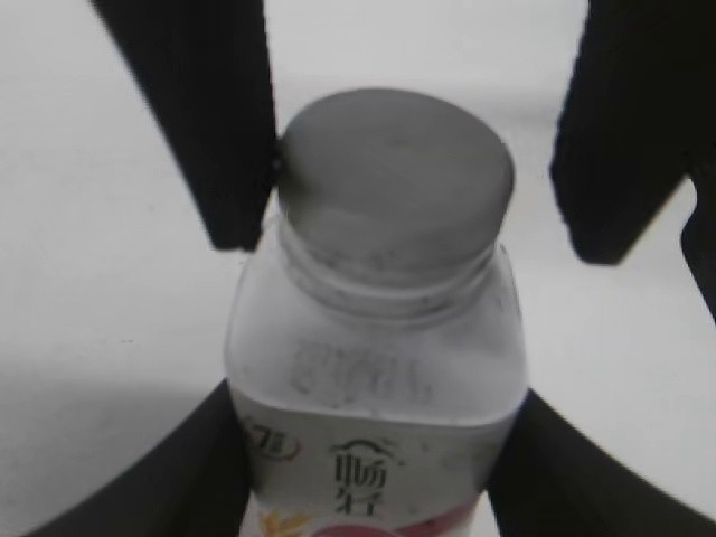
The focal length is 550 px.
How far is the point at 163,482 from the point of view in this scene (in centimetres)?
7.8

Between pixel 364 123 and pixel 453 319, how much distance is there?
1.38 inches

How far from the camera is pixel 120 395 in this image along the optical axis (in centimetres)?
18.6

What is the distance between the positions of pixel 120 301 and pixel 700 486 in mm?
210

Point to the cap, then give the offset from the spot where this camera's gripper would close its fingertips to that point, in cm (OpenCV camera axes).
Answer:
(398,178), offset (0.3, -4.6, -3.7)

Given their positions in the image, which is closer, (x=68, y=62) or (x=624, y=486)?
(x=624, y=486)

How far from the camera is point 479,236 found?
0.081 metres

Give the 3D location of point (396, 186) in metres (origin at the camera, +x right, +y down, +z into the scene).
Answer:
(0.006, -0.010, 0.082)

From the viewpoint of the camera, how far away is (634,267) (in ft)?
0.785

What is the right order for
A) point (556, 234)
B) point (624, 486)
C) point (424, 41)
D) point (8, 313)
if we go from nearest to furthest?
point (624, 486), point (8, 313), point (556, 234), point (424, 41)

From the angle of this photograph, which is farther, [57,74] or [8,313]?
[57,74]

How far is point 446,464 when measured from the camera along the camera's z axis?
0.092 metres

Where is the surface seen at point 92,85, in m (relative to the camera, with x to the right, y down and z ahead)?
(-0.159, -0.099, 0.332)

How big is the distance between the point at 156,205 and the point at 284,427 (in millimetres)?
193

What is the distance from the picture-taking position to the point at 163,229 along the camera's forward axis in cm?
24.5

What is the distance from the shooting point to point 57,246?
23.5 cm

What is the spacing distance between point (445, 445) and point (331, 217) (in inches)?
1.63

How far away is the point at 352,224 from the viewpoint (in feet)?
0.259

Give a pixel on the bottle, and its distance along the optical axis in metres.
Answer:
[376,380], 0.086 metres
